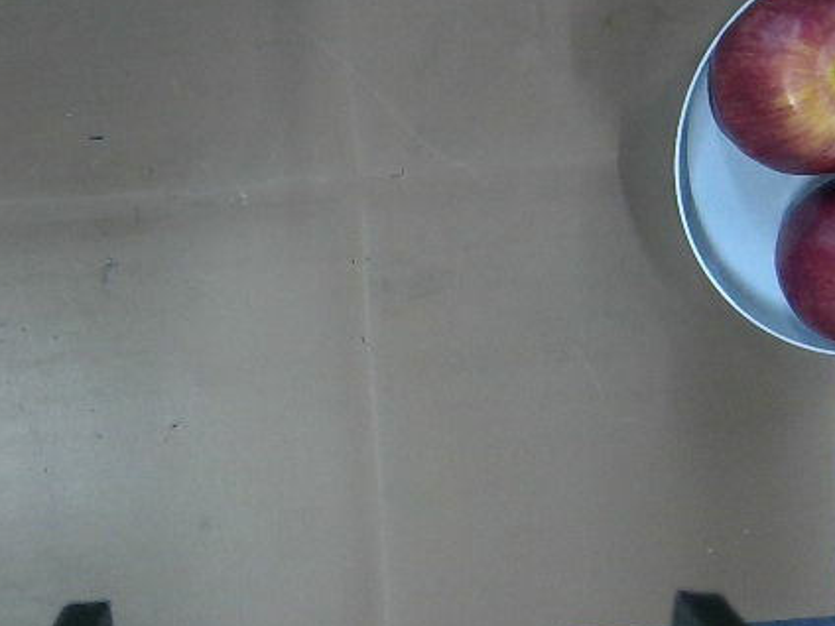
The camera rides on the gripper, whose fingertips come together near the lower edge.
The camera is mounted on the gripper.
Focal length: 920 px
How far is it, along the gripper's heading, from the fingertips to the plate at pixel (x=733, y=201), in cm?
Roughly 27.0 cm

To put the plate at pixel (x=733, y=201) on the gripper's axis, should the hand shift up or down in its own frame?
Up

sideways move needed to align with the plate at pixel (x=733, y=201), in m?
0.178 m right

